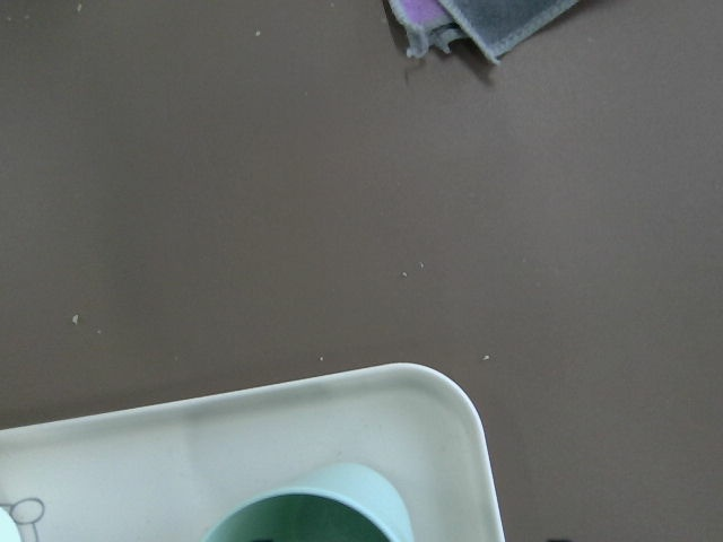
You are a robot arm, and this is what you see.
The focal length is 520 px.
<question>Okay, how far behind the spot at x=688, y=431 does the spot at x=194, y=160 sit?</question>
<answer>0.050 metres</answer>
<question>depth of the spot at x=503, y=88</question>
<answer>0.253 metres</answer>
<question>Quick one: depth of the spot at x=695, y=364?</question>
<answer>0.225 metres</answer>
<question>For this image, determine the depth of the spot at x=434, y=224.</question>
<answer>0.250 metres</answer>
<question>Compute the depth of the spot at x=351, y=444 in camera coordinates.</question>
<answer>0.241 metres</answer>
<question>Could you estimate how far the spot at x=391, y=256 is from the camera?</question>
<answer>0.251 metres</answer>
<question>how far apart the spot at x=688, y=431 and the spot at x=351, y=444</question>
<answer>0.146 metres</answer>
